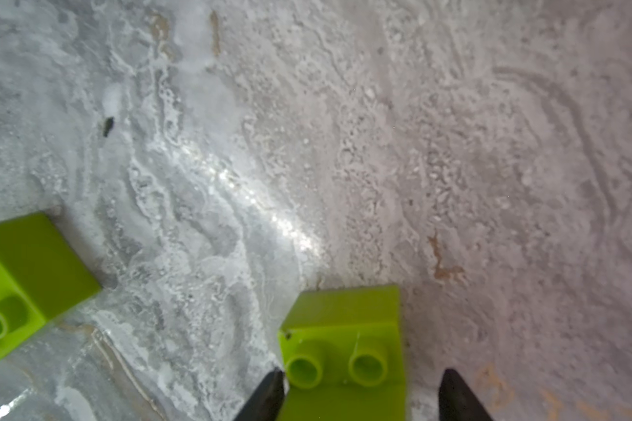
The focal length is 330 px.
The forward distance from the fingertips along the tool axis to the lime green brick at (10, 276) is 1.2 centimeters.
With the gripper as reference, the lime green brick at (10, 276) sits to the left.
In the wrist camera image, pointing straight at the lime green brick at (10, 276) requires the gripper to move up.
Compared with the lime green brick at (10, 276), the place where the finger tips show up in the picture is lower.
